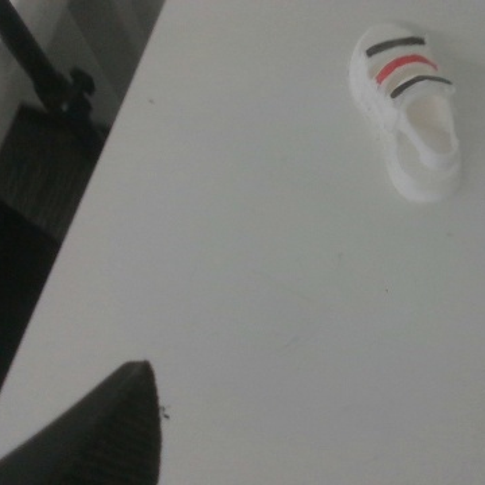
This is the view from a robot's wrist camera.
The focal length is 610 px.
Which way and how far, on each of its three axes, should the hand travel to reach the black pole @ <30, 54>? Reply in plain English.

196 mm to the left, 36 mm up and 330 mm forward to reach the black pole @ <30, 54>.

